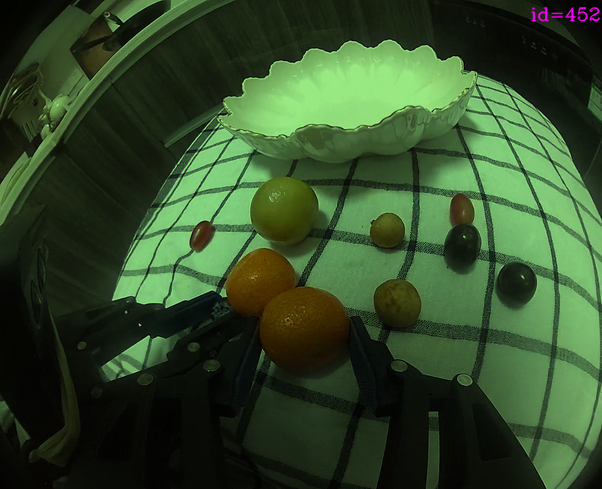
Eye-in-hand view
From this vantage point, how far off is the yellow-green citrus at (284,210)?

It's roughly 5.6in from the lens.

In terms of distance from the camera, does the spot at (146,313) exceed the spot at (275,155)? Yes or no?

No

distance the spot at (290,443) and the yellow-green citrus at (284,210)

Estimated: 5.7in.

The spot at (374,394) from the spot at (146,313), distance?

Somewhere around 5.5in.

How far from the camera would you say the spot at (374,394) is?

Around 2.6in.

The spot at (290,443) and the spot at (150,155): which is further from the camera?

The spot at (150,155) is more distant.

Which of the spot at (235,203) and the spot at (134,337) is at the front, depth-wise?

Looks like the spot at (134,337).

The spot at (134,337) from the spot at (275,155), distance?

My estimate is 7.1in.

